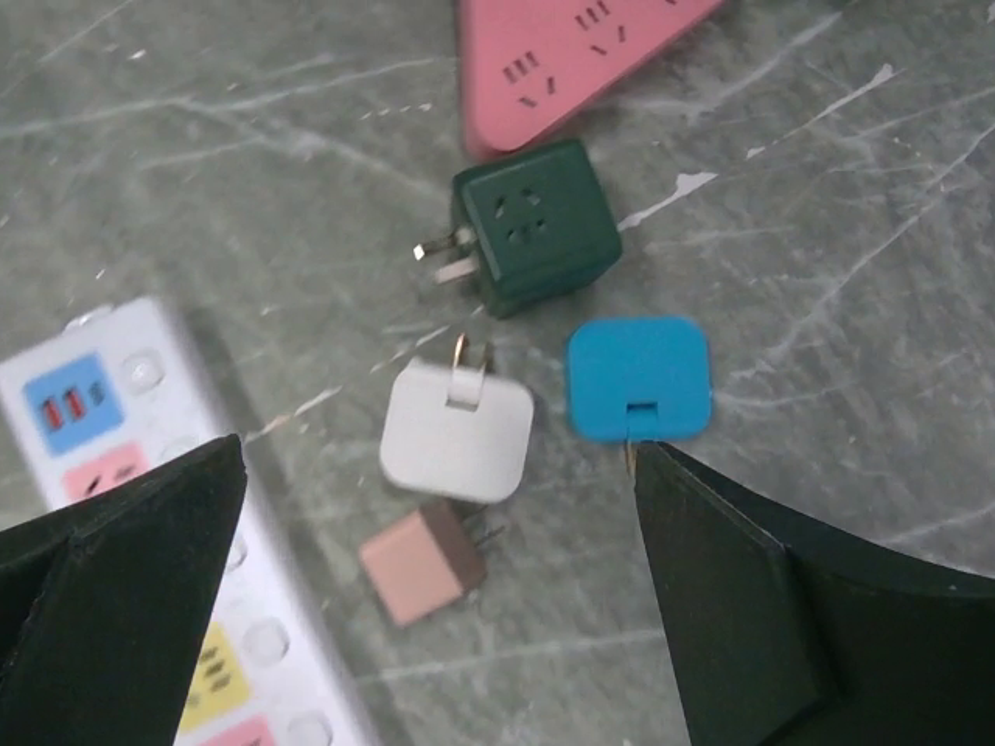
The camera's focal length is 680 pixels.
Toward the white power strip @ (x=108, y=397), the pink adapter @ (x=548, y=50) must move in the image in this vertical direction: down.
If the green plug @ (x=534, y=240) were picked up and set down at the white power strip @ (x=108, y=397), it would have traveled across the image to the left.
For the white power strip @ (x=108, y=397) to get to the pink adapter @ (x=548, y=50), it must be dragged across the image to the right.
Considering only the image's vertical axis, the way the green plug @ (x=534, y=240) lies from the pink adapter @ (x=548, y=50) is down.
